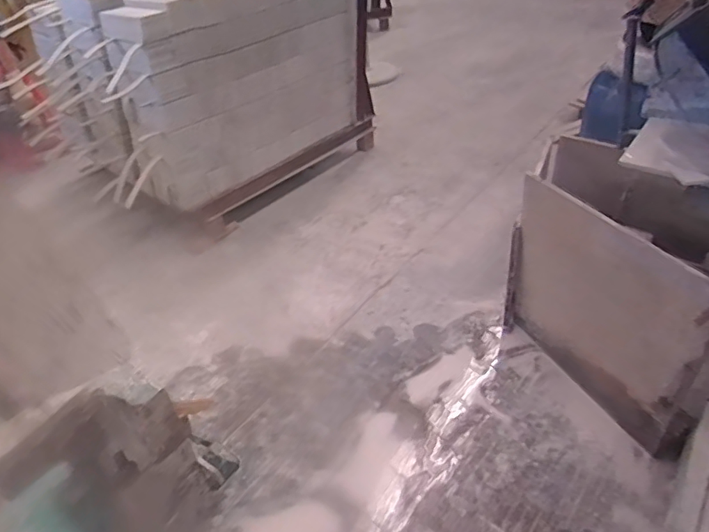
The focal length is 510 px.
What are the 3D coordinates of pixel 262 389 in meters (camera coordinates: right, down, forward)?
(-0.285, 0.383, 1.587)

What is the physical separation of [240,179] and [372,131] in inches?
29.22

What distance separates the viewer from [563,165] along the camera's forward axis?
75.94 inches

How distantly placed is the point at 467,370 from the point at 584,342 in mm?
369

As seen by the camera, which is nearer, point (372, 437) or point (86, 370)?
point (86, 370)

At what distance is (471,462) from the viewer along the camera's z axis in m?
1.353

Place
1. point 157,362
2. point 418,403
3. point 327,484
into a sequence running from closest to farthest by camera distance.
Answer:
point 327,484 < point 418,403 < point 157,362

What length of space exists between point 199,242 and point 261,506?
1.317 m

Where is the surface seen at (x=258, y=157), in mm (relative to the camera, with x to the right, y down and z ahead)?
(-429, -487, 2260)

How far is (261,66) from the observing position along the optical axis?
1.993m

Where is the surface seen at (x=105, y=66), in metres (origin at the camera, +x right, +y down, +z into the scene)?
(-0.917, -0.734, 1.845)

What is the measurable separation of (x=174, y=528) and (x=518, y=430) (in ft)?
2.902

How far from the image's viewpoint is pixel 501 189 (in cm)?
233.1

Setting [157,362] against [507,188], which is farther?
[507,188]

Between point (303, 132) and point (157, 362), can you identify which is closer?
point (157, 362)

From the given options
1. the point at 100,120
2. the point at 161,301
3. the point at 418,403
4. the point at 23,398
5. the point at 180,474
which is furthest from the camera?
the point at 100,120

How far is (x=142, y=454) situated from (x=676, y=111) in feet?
4.665

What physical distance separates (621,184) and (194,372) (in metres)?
1.654

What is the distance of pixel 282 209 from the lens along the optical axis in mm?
2367

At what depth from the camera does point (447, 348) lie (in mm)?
1699

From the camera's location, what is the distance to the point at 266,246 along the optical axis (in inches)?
84.05

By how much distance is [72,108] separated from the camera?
221.1 cm

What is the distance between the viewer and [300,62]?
6.851ft
